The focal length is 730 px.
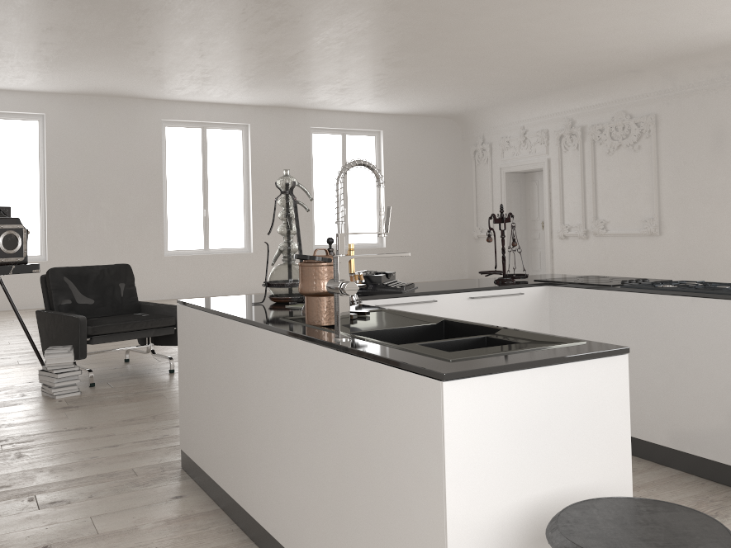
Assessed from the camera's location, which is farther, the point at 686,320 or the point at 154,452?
the point at 154,452

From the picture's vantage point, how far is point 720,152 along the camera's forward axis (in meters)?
11.4

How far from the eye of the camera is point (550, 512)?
194 cm

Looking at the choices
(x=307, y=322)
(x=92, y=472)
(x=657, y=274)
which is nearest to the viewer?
(x=307, y=322)

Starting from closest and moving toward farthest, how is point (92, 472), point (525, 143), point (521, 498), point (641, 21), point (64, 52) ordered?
point (521, 498) < point (92, 472) < point (641, 21) < point (64, 52) < point (525, 143)

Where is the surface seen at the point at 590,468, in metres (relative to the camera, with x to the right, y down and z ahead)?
(0.60, 0.52, 2.00)

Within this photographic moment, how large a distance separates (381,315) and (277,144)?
492 inches

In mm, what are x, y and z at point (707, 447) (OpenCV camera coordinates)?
(1624, 821, 3536)

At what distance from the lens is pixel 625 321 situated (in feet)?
12.8

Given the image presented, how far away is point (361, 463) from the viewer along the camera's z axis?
215 centimetres

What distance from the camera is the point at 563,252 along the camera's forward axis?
14.6 metres

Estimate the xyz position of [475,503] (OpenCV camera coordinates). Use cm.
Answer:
(27, 56, 182)

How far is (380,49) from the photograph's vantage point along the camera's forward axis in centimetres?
1029

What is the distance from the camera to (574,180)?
46.7 feet

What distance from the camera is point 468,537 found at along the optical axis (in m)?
1.81

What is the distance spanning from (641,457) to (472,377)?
2.50 m

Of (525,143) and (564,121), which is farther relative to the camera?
(525,143)

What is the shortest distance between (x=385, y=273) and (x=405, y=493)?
2.40 meters

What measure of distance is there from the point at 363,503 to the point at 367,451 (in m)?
0.16

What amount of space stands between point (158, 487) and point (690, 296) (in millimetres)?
2756

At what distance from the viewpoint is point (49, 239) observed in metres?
13.0

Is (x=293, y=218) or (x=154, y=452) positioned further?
(x=154, y=452)

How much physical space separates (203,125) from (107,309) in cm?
824
